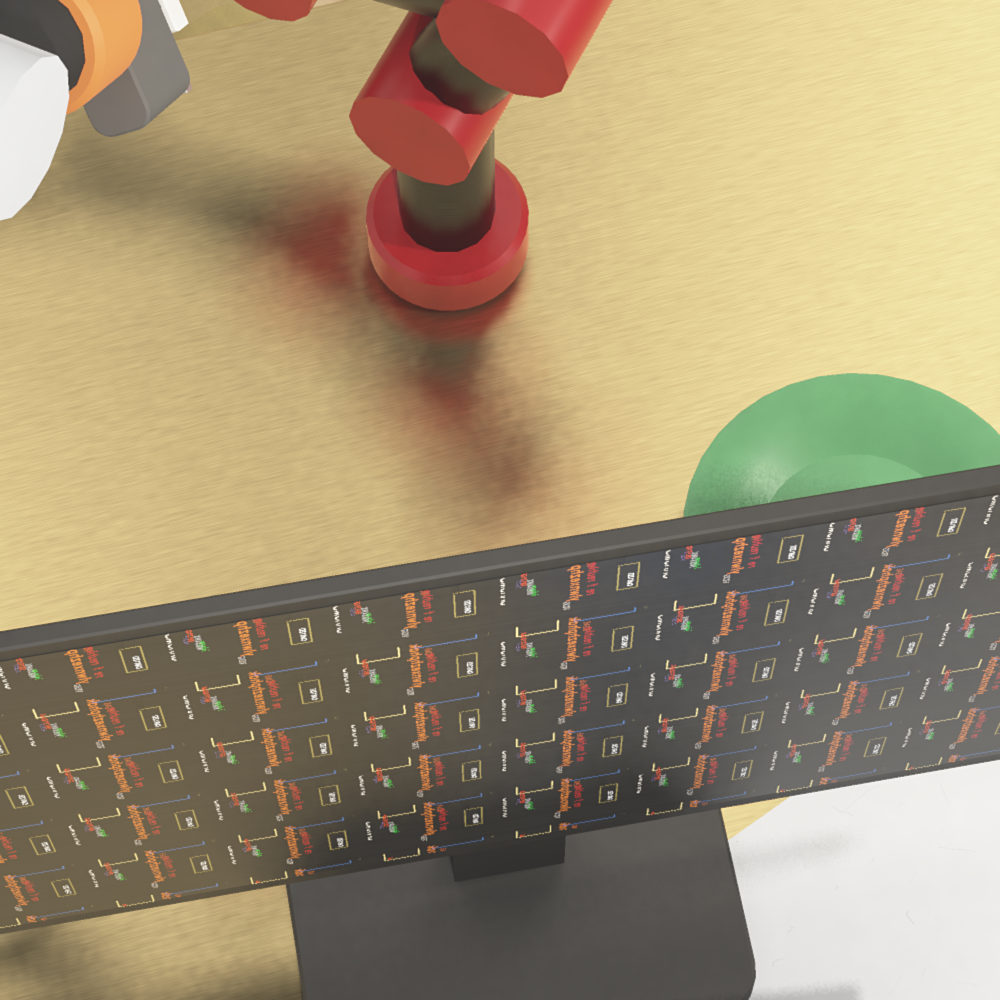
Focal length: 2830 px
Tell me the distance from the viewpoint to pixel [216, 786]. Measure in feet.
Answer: 3.9 feet
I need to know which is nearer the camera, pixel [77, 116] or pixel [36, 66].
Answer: pixel [36, 66]
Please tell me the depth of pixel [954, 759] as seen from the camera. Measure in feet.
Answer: 4.4 feet
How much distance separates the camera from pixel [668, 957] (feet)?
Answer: 4.5 feet
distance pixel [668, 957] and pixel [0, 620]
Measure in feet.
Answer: 1.3 feet
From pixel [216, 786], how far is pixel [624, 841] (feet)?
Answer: 1.0 feet
